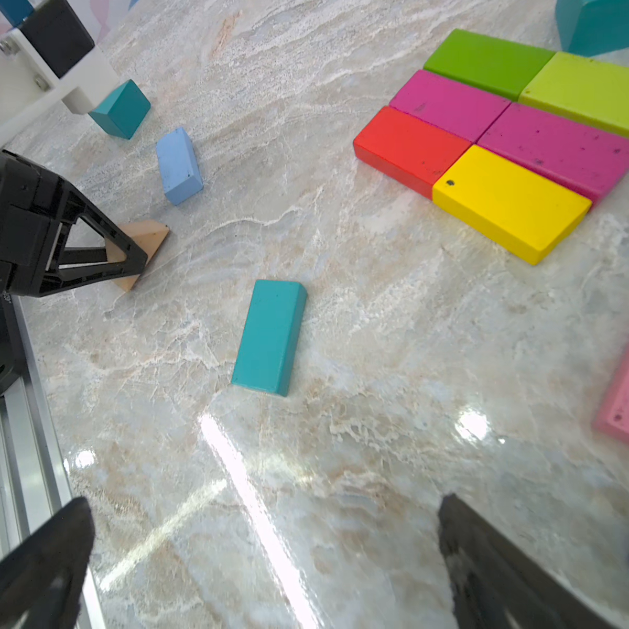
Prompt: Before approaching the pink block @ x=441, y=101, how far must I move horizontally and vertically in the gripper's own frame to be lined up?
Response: 9.7 cm to the right and 10.0 cm up.

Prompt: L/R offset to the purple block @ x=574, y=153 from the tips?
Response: 14.2 cm to the right.

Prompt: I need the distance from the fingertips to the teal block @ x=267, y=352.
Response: 10.4 cm.

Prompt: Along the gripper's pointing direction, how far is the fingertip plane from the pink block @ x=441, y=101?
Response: 17.2 cm.

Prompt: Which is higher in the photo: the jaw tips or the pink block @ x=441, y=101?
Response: The pink block @ x=441, y=101.

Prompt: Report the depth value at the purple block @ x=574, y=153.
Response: 16.7 cm.

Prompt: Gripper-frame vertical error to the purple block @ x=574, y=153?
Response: 7.7 cm up.

